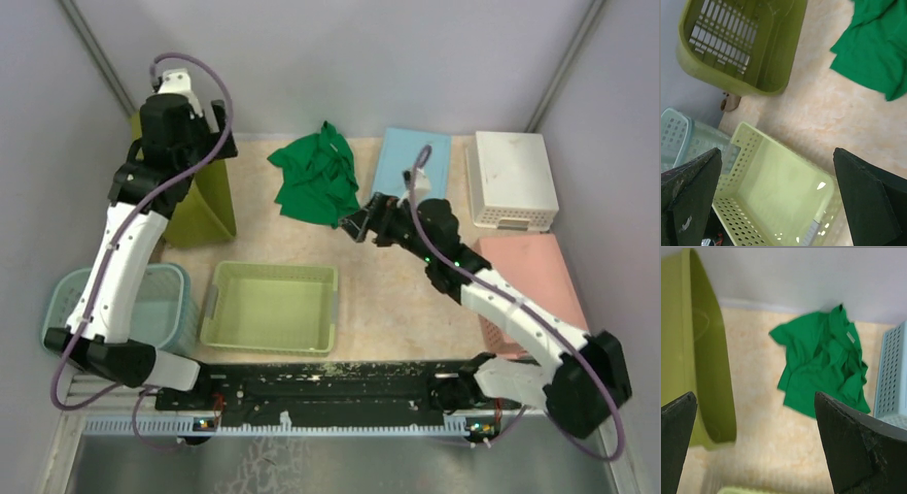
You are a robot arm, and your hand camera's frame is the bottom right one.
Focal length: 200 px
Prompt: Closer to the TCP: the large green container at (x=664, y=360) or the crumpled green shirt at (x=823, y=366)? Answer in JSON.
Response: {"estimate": "large green container"}

